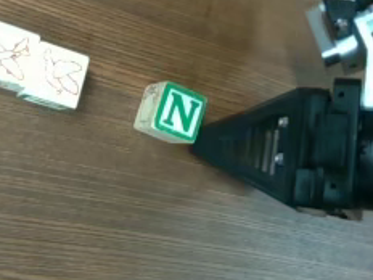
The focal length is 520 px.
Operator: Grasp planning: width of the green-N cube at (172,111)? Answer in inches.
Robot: 1.5
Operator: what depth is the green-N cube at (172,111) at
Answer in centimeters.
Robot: 30.7
